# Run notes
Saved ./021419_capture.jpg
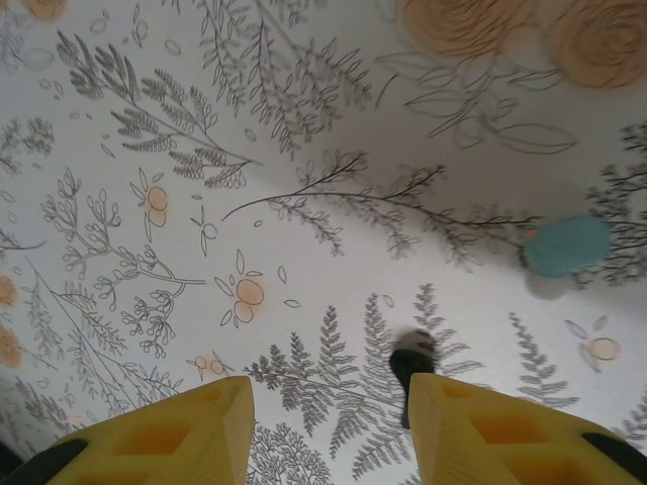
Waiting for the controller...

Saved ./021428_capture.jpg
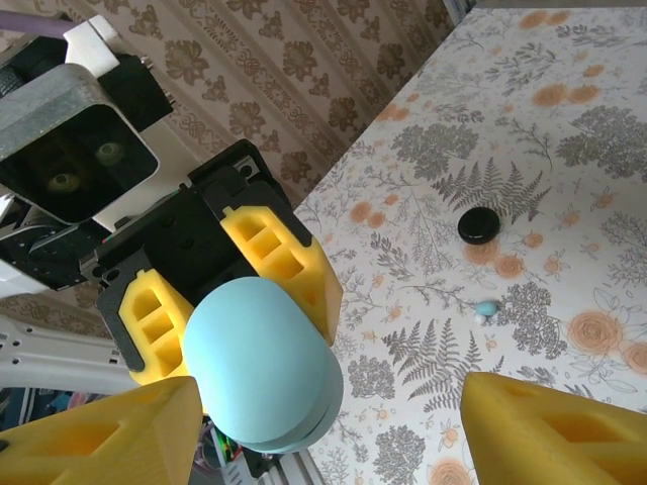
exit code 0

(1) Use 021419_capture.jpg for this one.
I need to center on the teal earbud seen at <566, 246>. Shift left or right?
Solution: The answer is right.
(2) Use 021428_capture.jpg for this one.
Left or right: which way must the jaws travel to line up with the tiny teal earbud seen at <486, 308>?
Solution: Pretty sure it's right.
